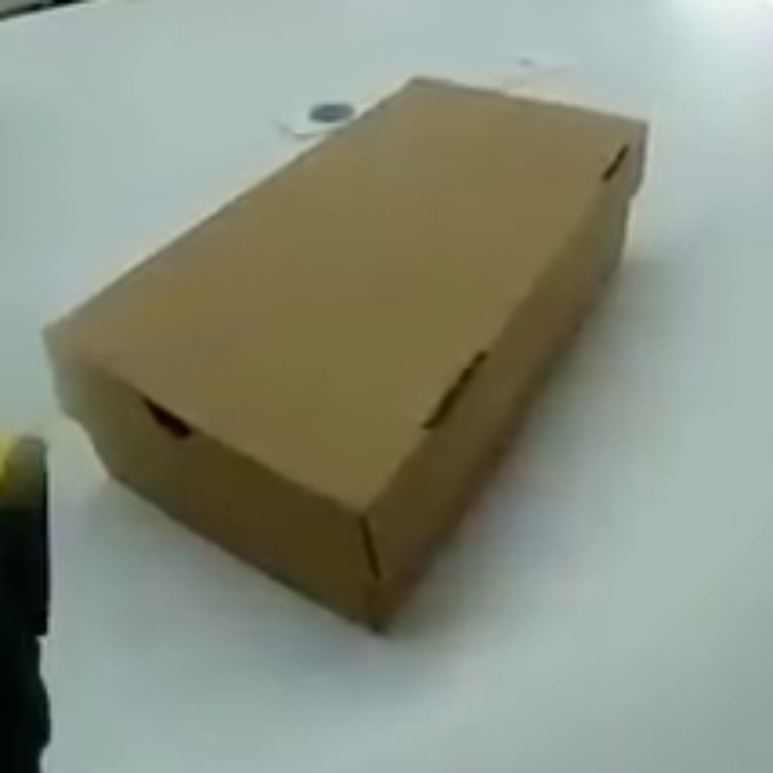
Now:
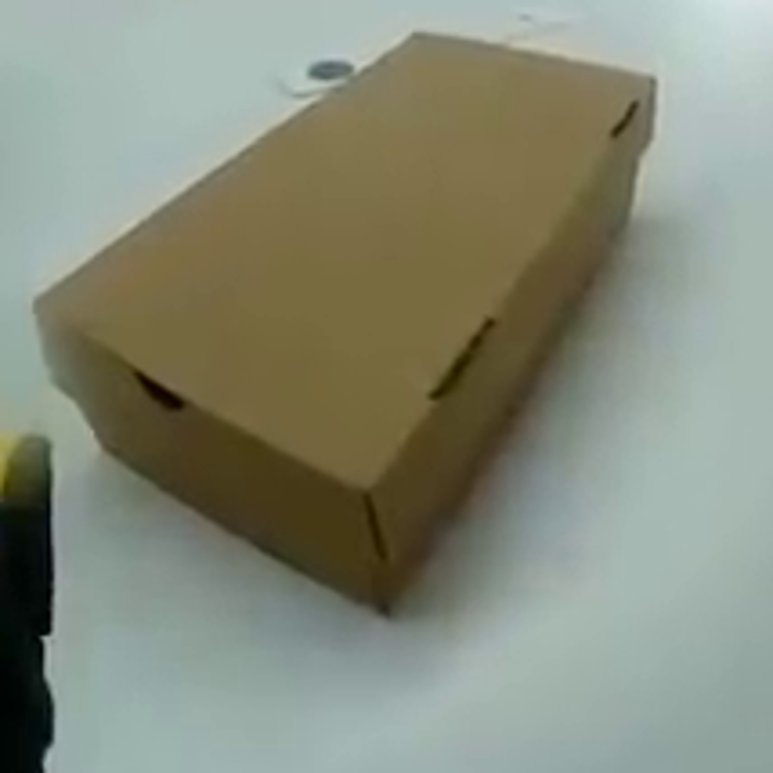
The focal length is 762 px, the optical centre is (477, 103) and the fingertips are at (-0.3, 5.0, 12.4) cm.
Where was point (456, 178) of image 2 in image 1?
[451, 222]
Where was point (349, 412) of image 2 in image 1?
[346, 441]
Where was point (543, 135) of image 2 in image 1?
[536, 178]
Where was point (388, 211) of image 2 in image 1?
[385, 252]
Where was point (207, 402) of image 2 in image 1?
[213, 430]
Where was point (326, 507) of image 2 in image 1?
[323, 529]
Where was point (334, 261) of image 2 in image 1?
[333, 299]
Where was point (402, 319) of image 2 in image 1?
[397, 355]
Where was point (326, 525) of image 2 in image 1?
[323, 547]
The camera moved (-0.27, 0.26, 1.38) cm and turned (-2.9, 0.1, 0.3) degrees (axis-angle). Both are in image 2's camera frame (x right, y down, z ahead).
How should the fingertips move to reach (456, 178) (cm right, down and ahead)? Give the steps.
Match in image 1: (451, 222)
Lens distortion: small
Without the rotation = (451, 222) rotated by (2.9, -0.1, -0.3) degrees = (450, 183)
Parallax in x = 450 - 456 = -6 px, too small to triangulate
Depth ≈ 33.0 cm
Right of the camera = (x - centre x) × depth / focal length = (456 - 477) × 33.0 / 762 = -0.9 cm
Down from the camera = (y - centre y) × depth / focal length = (178 - 103) × 33.0 / 762 = 3.2 cm
From the fingertips = (right, down, depth) - fingertips = (-0.9, 3.2, 33.0) - (-0.3, 5.0, 12.4) = (-0.6, -1.8, 20.6) cm
Would closing now pinch that exact spot? no
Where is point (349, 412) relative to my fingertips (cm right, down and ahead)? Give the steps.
Match in image 1: (346, 441)
Lens distortion: too large to triangulate
Depth ≈ 21.2 cm
Right of the camera ≈ -3.8 cm
Down from the camera ≈ 9.2 cm
From the fingertips = (right, down, depth) - fingertips = (-3.8, 9.2, 21.2) - (-0.3, 5.0, 12.4) = (-3.5, 4.2, 8.8) cm
Would closing now pinch that exact spot? no
